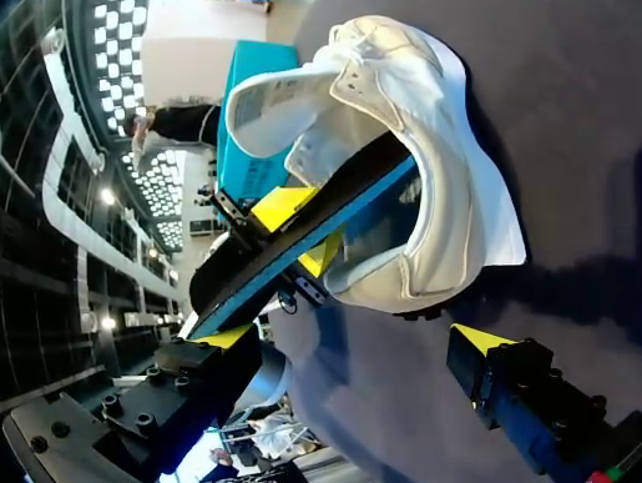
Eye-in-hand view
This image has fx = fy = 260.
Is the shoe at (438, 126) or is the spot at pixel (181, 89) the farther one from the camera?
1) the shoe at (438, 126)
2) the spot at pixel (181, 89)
2
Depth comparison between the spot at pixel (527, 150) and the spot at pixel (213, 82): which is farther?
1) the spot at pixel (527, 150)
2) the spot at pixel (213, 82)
2
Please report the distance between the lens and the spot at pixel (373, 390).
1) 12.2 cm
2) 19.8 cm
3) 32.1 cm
3
